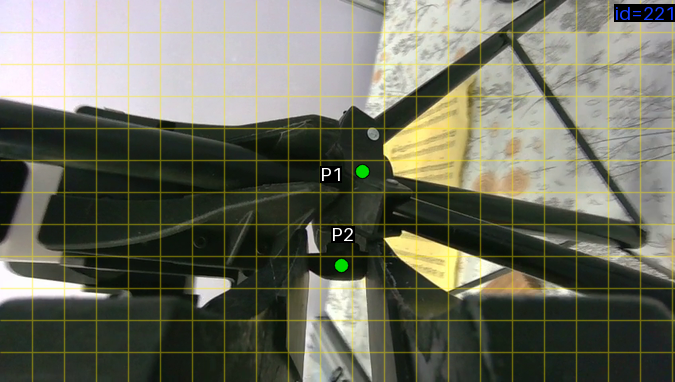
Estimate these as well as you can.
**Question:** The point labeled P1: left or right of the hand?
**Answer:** Right, that's it.

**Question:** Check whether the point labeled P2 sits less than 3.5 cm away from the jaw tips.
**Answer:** yep

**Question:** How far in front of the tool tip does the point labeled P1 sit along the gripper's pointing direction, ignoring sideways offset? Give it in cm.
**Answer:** Estimated 2.1 cm.

